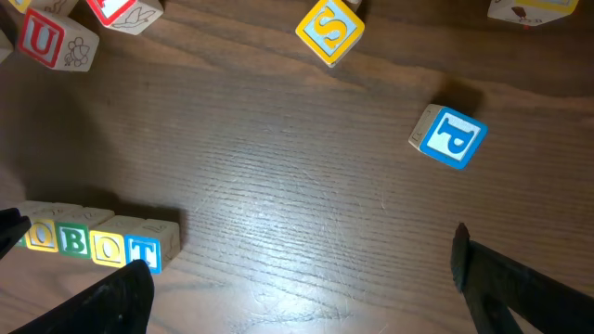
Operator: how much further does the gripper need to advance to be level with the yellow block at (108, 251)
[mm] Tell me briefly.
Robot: Still 113 mm.
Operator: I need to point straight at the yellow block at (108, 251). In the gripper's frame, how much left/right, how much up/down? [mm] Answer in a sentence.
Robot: Shift 147 mm to the left and 88 mm down.
